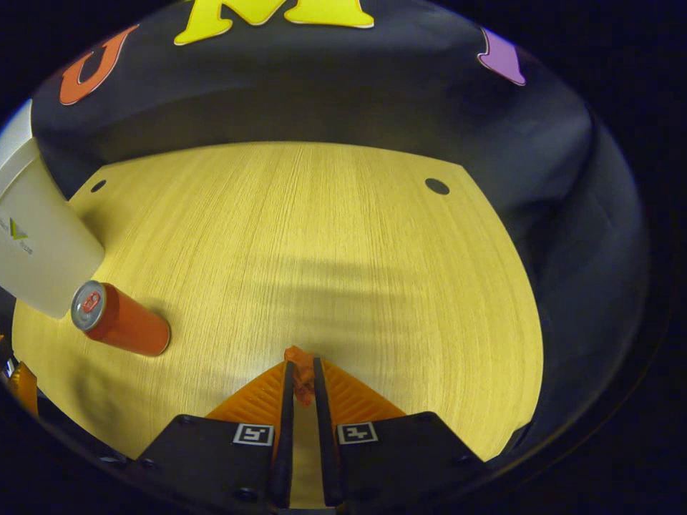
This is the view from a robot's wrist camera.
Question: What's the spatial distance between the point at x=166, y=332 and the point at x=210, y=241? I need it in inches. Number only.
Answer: 5.8

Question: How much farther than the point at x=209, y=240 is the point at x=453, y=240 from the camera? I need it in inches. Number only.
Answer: 2.5

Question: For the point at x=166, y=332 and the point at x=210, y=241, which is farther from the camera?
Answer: point at x=210, y=241

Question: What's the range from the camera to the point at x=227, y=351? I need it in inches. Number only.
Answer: 7.7

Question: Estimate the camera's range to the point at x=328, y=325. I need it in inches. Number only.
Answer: 9.1

